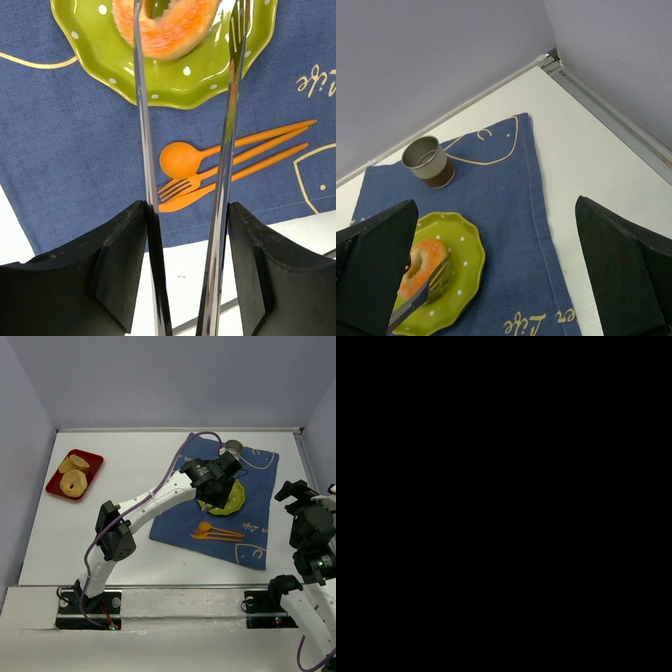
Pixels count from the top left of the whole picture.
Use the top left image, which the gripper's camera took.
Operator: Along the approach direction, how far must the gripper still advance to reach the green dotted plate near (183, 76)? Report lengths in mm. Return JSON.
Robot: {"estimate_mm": 156}
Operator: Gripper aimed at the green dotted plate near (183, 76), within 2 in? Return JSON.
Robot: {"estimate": true}
